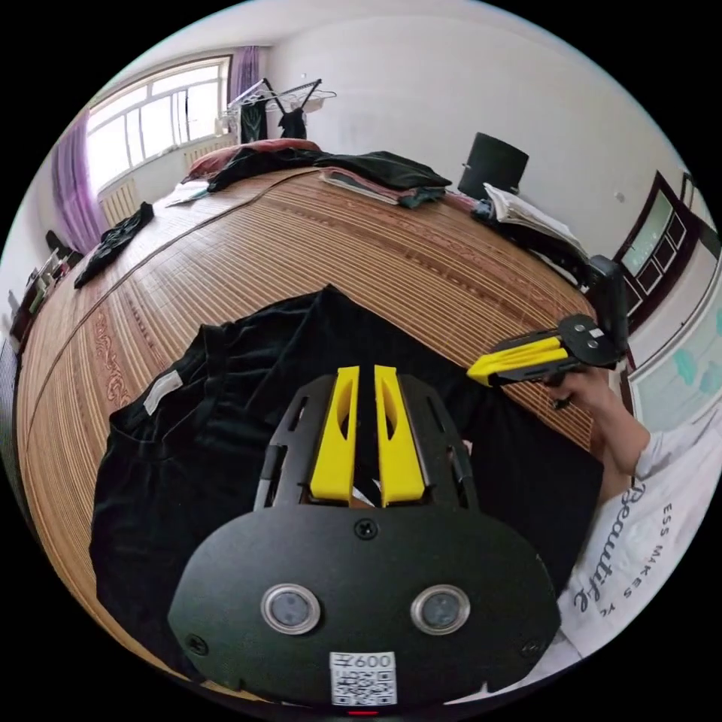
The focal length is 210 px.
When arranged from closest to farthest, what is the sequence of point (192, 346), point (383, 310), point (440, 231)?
point (192, 346)
point (383, 310)
point (440, 231)

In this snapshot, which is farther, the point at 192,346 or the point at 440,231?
the point at 440,231

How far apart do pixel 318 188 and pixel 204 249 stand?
1.472ft

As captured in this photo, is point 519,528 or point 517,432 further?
point 517,432

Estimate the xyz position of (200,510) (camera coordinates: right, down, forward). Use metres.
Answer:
(-0.206, 0.175, 0.177)

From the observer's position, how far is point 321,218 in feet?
1.72

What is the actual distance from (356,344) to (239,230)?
51.4cm

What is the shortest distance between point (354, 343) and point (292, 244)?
334 mm

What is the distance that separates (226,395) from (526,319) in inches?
24.57

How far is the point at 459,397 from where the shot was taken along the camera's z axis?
299mm

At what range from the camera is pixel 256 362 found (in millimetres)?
290

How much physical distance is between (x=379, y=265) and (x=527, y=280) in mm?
422

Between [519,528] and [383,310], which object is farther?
[383,310]

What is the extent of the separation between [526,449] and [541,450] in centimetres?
3.8

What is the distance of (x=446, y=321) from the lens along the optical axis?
1.306ft

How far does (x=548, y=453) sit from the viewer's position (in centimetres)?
26.2

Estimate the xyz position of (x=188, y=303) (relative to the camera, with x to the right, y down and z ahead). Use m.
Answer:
(-0.359, -0.131, 0.326)

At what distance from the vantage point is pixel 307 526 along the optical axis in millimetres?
46

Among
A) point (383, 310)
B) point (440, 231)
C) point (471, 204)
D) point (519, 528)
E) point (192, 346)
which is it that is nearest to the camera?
point (519, 528)

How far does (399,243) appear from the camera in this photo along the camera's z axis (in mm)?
489

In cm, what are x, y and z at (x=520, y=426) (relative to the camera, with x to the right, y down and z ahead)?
(25.3, 9.4, 28.8)

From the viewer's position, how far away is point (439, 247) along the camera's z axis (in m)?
0.48

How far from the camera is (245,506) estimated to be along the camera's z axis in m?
0.20
